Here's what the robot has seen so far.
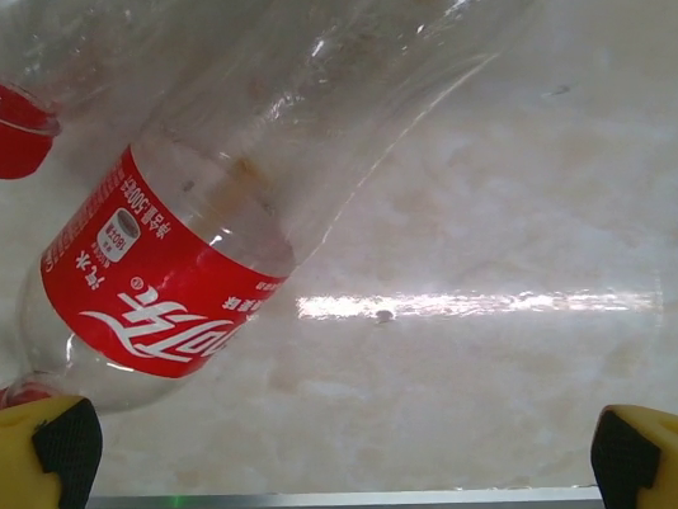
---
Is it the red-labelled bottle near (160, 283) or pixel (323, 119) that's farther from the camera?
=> pixel (323, 119)
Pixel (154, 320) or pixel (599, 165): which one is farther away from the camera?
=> pixel (599, 165)
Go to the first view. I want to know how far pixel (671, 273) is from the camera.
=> ~0.194 m
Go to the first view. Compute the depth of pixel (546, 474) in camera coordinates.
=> ~0.226 m
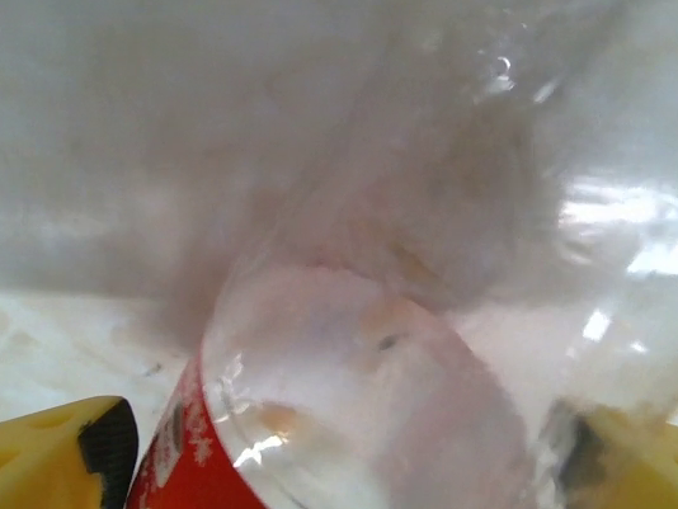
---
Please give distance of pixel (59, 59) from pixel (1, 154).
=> ~0.024 m
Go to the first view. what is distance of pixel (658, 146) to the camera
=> ~0.178 m
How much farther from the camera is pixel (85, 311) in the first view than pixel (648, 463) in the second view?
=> 0.065 m
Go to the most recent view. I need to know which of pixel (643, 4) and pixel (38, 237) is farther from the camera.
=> pixel (38, 237)
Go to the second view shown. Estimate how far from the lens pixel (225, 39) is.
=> ~0.085 m
